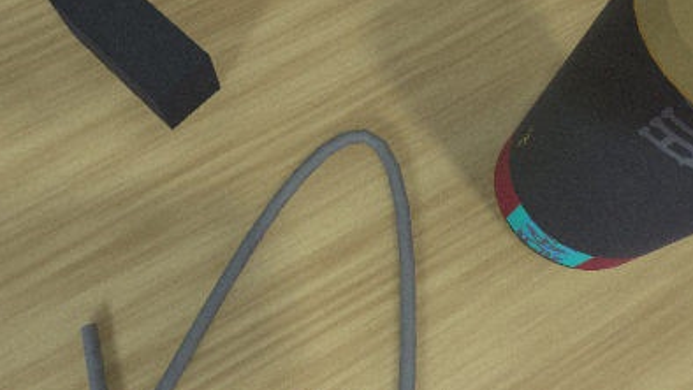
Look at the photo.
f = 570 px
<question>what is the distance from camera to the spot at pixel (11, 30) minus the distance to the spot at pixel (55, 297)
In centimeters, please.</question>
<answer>3.8</answer>
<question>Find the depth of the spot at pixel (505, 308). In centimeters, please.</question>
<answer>22.4</answer>
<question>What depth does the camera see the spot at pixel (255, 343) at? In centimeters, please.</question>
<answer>21.5</answer>
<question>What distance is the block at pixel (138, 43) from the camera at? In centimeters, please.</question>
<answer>22.5</answer>
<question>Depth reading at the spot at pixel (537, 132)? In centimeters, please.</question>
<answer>18.7</answer>
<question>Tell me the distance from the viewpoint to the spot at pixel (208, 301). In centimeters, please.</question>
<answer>21.4</answer>
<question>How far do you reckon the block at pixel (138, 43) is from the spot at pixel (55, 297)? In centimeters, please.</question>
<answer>10.7</answer>
